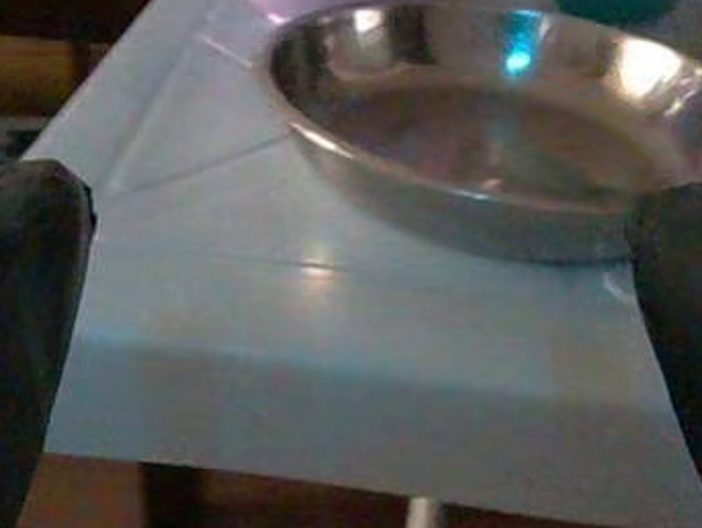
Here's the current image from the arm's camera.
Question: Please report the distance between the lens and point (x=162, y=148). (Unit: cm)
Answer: 25.1cm

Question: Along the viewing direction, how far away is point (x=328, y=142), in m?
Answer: 0.217m

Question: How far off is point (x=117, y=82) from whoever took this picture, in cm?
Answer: 29.3cm

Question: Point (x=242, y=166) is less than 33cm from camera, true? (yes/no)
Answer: yes

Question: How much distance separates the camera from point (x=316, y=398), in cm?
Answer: 18.2cm

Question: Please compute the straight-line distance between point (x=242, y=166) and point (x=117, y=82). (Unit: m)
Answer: 0.081m

